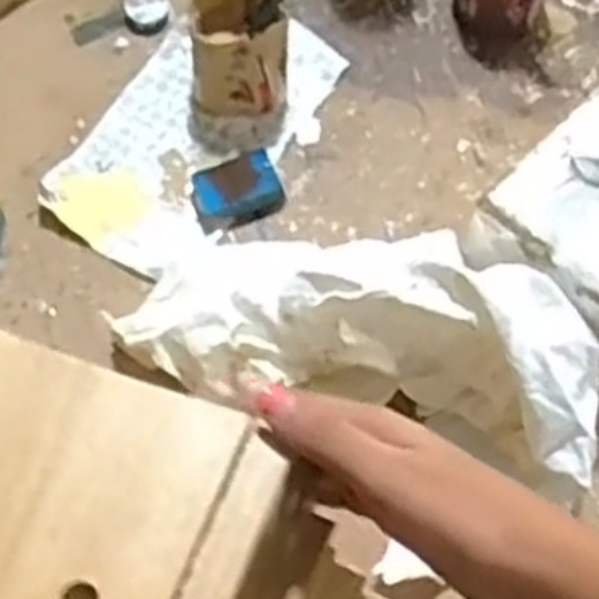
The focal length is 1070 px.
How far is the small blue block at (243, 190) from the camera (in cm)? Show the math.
Edge pixels: (194, 209), (279, 175)
Actual size: about 6.1 cm
Size in pixels = sqrt((279 - 194)^2 + (209 - 175)^2) = 92 px
Distance from the camera = focal length * actual size / size in pixels = 1070 * 6.1 / 92 = 70.9 cm
